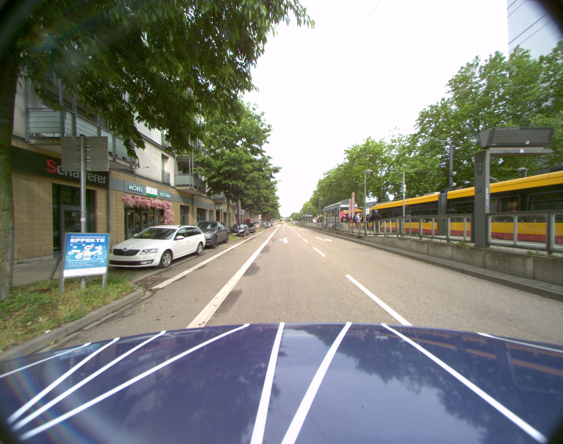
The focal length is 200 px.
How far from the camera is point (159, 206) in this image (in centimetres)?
1408

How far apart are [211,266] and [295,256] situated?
3.81m

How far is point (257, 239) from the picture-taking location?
1905cm

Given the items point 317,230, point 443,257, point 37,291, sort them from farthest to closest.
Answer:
point 317,230, point 443,257, point 37,291

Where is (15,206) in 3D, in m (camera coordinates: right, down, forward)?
(-8.98, -0.61, 6.65)

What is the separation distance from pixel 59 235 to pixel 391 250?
47.6 feet

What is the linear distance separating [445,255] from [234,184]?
531 inches

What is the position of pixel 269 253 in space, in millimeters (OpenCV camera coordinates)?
(-692, 1559, 10374)

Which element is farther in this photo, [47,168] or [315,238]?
[315,238]

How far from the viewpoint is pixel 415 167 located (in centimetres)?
2690

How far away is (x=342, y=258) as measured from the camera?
8.41m

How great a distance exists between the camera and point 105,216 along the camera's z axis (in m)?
9.99

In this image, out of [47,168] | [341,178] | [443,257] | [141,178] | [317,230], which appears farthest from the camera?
[341,178]

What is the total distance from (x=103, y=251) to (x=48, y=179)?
6416 mm

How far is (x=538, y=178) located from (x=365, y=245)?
770 centimetres

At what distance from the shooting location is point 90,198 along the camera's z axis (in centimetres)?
946

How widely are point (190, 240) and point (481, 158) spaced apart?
10.3 m

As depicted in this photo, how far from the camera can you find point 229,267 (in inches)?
294

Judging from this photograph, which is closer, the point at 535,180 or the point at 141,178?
the point at 535,180

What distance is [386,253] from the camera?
9.11 m

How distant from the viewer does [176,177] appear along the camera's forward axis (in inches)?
644

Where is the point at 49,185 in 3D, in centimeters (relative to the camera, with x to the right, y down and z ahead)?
(-895, -150, 758)

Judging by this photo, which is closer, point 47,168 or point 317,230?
point 47,168
